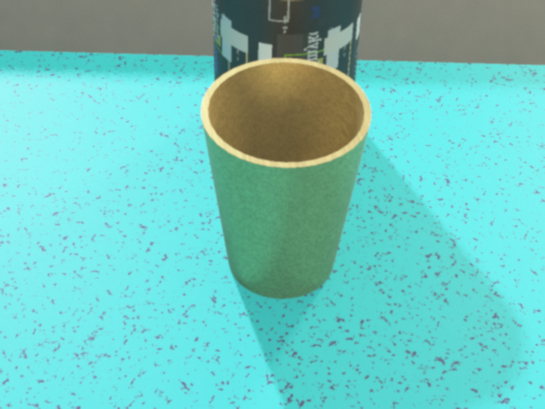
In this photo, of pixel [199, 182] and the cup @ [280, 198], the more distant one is pixel [199, 182].
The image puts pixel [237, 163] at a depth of 48 cm.
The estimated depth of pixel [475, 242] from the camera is 57 cm.
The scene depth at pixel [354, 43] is 58 cm.
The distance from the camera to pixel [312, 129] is 54 cm.
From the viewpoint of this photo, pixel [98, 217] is 58 cm away.
